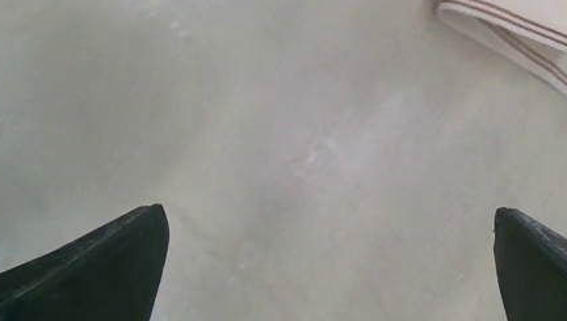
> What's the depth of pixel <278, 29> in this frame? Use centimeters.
25.7
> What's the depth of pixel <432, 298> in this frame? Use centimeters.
30.7
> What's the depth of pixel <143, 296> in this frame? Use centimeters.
13.9
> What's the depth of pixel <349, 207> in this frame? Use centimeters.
28.3
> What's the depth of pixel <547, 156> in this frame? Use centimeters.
31.2
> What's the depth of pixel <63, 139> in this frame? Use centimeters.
24.3
